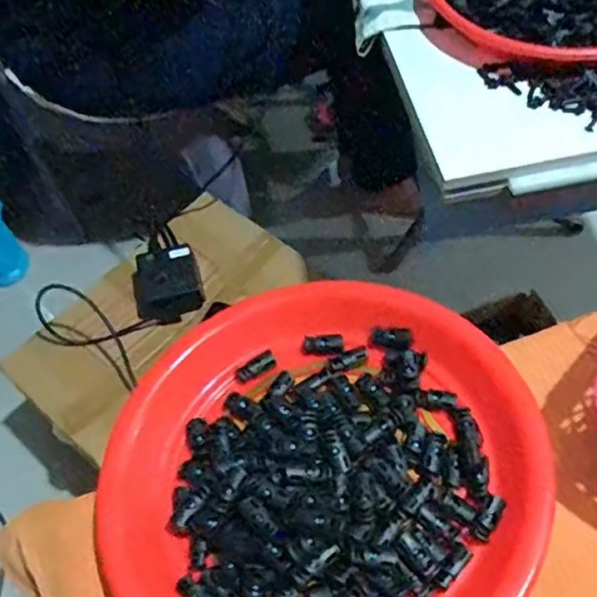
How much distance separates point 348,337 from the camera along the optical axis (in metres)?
0.44

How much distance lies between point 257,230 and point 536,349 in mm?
525

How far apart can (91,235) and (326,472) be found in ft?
3.08

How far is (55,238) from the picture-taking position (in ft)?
3.90

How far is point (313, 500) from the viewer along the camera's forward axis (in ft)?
1.16

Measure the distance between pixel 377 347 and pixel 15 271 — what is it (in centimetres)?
93.8

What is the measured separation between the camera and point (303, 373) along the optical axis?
1.419ft

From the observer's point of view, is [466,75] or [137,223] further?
[137,223]

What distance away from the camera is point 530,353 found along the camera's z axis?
44.4 cm

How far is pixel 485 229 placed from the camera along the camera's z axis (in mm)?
1087

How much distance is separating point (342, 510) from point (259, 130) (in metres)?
0.83

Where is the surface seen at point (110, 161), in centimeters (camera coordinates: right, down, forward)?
(-29.0, -21.1, 105.5)

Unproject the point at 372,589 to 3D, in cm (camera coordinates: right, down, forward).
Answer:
(4.0, 15.7, 33.7)

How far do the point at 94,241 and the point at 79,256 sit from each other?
0.04 metres

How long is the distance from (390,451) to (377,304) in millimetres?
108

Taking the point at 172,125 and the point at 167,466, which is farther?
the point at 172,125

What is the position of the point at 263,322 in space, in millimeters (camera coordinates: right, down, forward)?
(-23, 17, 447)

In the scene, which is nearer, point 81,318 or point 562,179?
point 562,179

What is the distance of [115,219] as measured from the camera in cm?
117.6

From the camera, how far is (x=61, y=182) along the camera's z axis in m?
1.09

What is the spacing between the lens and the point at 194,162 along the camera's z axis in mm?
1053

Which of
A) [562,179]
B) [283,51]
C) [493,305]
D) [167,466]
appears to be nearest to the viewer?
[167,466]

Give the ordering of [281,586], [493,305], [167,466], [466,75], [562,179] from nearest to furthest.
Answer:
[281,586], [167,466], [562,179], [466,75], [493,305]
